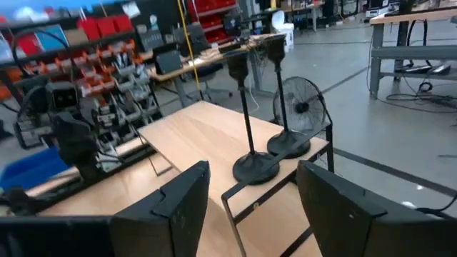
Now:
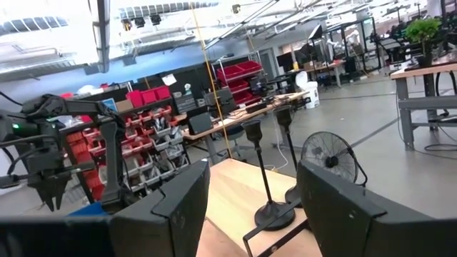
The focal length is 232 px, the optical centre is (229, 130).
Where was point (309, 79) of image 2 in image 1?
[285, 21]
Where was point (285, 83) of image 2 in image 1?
[260, 23]
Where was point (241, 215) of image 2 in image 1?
[217, 167]
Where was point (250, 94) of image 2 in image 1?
[224, 33]
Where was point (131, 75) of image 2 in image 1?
[83, 0]
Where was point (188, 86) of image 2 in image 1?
[154, 19]
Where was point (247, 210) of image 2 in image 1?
[223, 159]
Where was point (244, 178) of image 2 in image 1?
[218, 123]
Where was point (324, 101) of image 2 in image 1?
[298, 46]
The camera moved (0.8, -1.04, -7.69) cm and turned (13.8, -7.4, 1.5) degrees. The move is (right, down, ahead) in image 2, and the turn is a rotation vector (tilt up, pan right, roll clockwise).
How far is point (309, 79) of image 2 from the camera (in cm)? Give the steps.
Match in image 1: (285, 21)
Lens distortion: small
With the camera's turn undone = (285, 21) rotated by (-13.8, 7.4, -1.5) degrees = (310, 79)
Disparity in x = 310 − 309 = 1 px, too small to triangulate
Depth by eye ≈ 555.9 cm
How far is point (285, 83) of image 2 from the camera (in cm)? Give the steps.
Match in image 1: (260, 23)
Lens distortion: small
With the camera's turn undone = (260, 23) rotated by (-13.8, 7.4, -1.5) degrees = (286, 82)
Disparity in x = 286 − 285 = 1 px, too small to triangulate
Depth by eye ≈ 490.9 cm
